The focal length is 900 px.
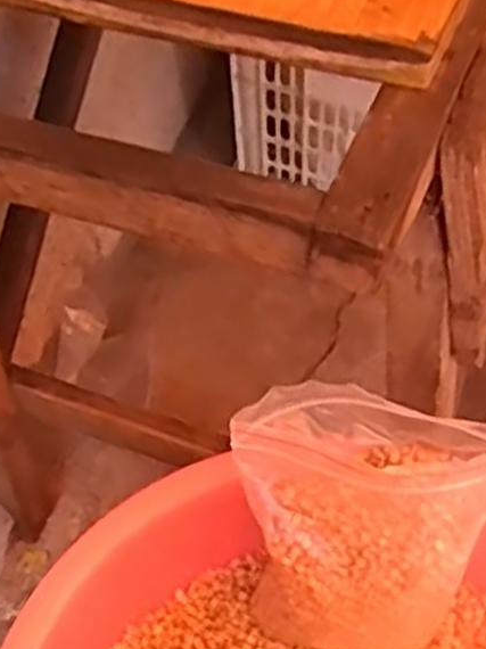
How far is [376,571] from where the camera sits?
0.395m

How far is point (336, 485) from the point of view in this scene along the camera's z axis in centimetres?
41.3

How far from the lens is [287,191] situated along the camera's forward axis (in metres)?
0.407

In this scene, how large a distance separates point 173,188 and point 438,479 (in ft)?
0.557

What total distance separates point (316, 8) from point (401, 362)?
0.714ft

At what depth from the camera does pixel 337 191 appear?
405 millimetres

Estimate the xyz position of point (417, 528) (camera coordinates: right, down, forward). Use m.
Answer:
(0.077, 0.091, 0.394)

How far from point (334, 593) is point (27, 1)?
0.341 metres

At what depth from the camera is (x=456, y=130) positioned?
442mm

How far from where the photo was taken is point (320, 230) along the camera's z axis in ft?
1.290

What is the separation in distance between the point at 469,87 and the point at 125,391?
2.438 ft

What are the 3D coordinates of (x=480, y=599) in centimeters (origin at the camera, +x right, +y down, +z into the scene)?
(12.8, 14.8, 47.3)

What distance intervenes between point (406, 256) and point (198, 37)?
0.526 feet

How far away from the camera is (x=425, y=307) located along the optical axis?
537 millimetres

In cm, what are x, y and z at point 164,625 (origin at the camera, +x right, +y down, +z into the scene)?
(-4.4, 16.8, 48.6)

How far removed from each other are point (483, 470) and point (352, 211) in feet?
0.402

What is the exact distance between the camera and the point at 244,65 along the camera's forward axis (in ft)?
3.819

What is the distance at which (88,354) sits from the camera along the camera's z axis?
1.077 m
